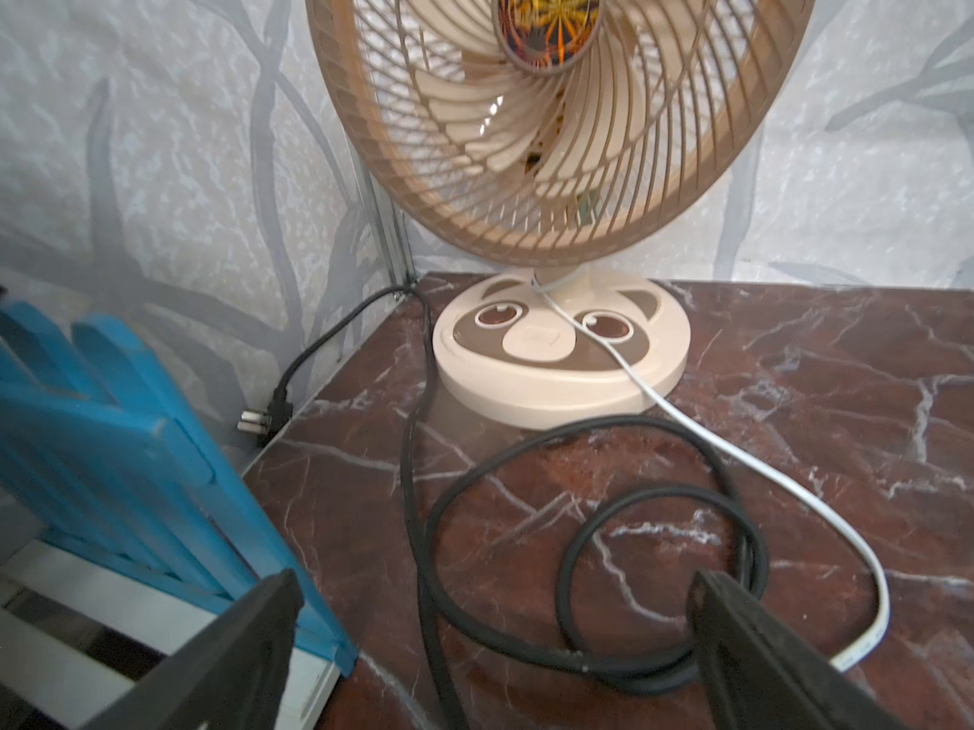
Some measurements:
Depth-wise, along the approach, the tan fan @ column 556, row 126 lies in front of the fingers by 7.0 inches.
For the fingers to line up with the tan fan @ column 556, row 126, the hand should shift 1.3 inches to the right.
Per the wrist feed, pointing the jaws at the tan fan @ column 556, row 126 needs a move up.
